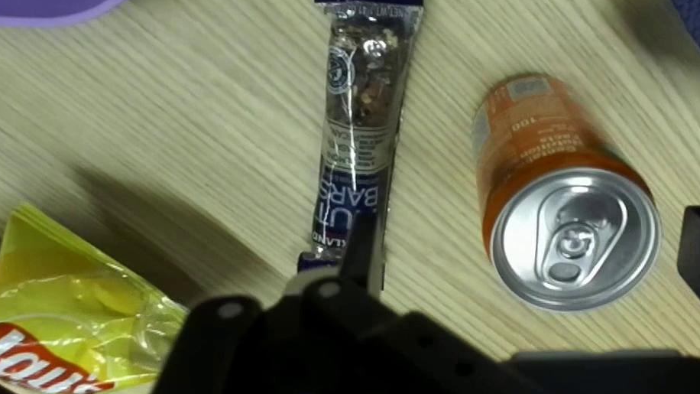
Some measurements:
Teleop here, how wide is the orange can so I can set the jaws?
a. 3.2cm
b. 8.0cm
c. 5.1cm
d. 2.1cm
c.
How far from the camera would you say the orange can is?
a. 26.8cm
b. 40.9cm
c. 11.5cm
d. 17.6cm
d.
